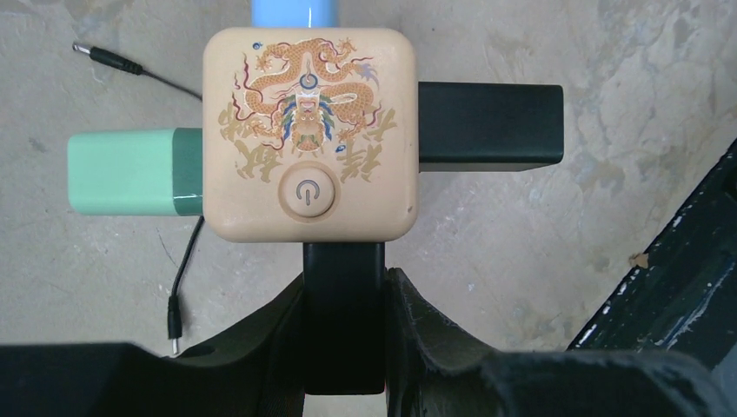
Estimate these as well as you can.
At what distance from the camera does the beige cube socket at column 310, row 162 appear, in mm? 94
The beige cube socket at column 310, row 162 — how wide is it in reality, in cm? 5.4
